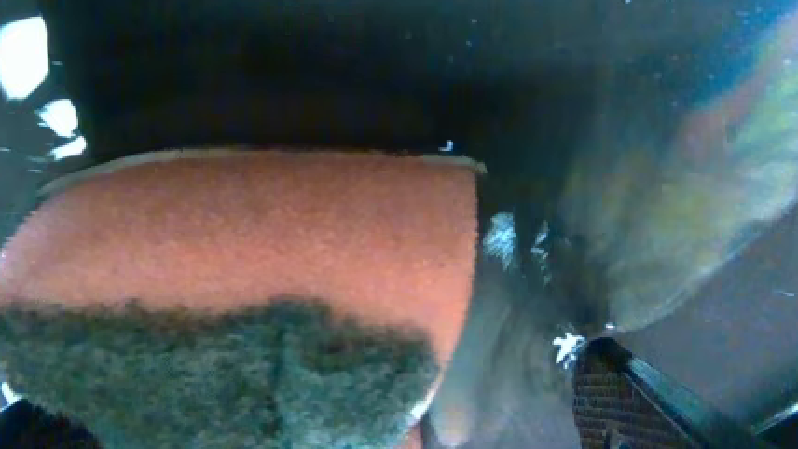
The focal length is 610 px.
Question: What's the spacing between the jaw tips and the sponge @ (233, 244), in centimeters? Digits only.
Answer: 4.2

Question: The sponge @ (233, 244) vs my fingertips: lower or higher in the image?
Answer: higher

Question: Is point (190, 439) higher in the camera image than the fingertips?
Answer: no

